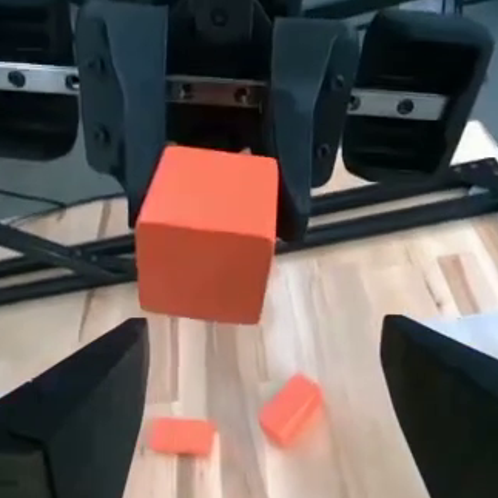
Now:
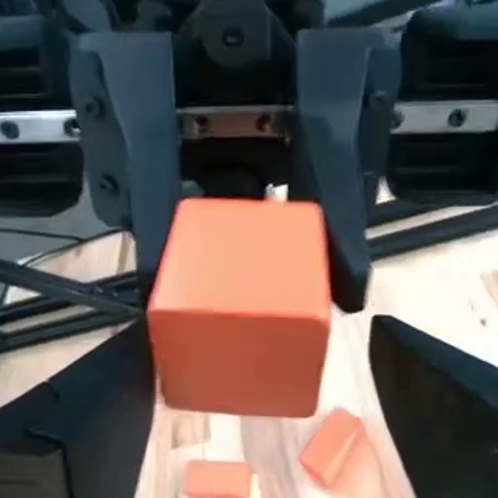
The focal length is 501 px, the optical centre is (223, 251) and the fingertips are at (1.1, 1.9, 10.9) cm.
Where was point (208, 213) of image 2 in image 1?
[188, 156]
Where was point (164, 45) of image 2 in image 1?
[161, 17]
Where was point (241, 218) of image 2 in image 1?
[213, 162]
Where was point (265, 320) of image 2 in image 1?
[225, 236]
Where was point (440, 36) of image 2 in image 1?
[396, 34]
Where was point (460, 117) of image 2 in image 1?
[407, 106]
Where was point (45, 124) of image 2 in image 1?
[49, 76]
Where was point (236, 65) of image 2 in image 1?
[221, 41]
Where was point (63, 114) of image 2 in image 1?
[65, 70]
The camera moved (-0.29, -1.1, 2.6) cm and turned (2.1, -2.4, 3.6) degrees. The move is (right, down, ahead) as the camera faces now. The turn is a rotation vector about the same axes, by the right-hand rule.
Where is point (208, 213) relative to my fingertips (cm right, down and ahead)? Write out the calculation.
Same point in image 1: (188, 156)
Lens distortion: small
Without the rotation = (188, 156) rotated by (-2.1, 2.4, -3.6) degrees = (204, 177)
Shift in y = 177 - 213 = -36 px
Pixels from centre = 177 - 251 = -74 px
Depth = (focal length * move down - pixels from centre * move ahead) / shift = (501 * (-1.1) - (-74) * 2.6) / (-36) = (-551.1 - (-192.4)) / (-36) = -358.7 / (-36) = 10.0 cm
Right of the camera = (x - centre x) * depth / focal length = (208 - 223) * 10.0 / 501 = -0.3 cm
Down from the camera = (y - centre y) * depth / focal length = (213 - 251) * 10.0 / 501 = -0.8 cm
Offset = (right, down, depth) - fingertips = (-0.3, -0.8, 10.0) - (1.1, 1.9, 10.9) = (-1.4, -2.7, -0.9) cm
If I closed now, would that point be between the fingertips? no
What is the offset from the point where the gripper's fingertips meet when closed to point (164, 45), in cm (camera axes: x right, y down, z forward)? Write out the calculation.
Same point in image 1: (161, 17)
Lens distortion: small
Without the rotation = (161, 17) rotated by (-2.1, 2.4, -3.6) degrees = (169, 44)
Shift in x = 169 - 164 = 5 px, too small to triangulate
Depth by eye ≈ 14.0 cm
Right of the camera = (x - centre x) * depth / focal length = (164 - 223) * 14.0 / 501 = -1.6 cm
Down from the camera = (y - centre y) * depth / focal length = (45 - 251) * 14.0 / 501 = -5.8 cm
Offset = (right, down, depth) - fingertips = (-1.6, -5.8, 14.0) - (1.1, 1.9, 10.9) = (-2.7, -7.7, 3.1) cm
If I closed now, would that point be between the fingertips? no
